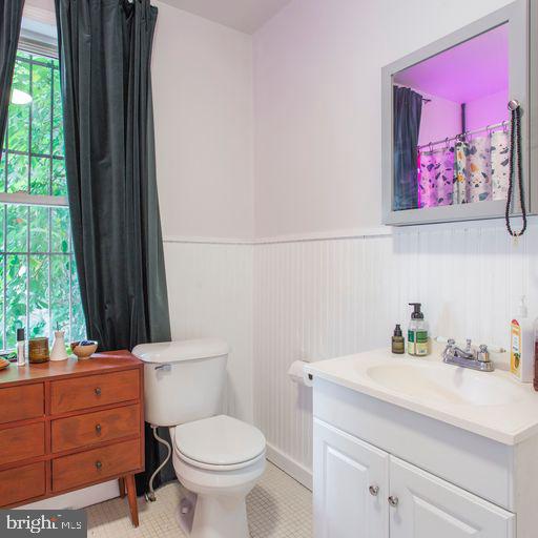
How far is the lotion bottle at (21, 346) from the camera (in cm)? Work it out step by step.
Opposite edges: (20, 327), (22, 366)
Physical size ≈ 16.3 cm
Size in the image = √((22 − 20)² + (366 − 327)²) = 39 px
Focal length ≈ 400 px
Distance from the camera = focal length × physical size ÷ size in the image = 400 × 16.3 ÷ 39 = 167.2 cm
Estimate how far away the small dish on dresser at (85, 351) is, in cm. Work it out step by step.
Opposite edges: (70, 347), (97, 347)
Physical size ≈ 12.0 cm
Size in the image = 97 − 70 = 27 px
Distance from the camera = focal length × physical size ÷ size in the image = 400 × 12.0 ÷ 27 = 177.8 cm
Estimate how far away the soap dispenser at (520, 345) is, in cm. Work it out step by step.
Opposite edges: (522, 296), (521, 382)
Physical size ≈ 24.4 cm
Size in the image = √((522 − 521)² + (382 − 296)²) = 86 px
Distance from the camera = focal length × physical size ÷ size in the image = 400 × 24.4 ÷ 86 = 113.5 cm
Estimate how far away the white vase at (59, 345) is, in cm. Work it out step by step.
Opposite edges: (56, 329), (60, 361)
Physical size ≈ 14.1 cm
Size in the image = √((60 − 56)² + (361 − 329)²) = 32 px
Distance from the camera = focal length × physical size ÷ size in the image = 400 × 14.1 ÷ 32 = 176.2 cm
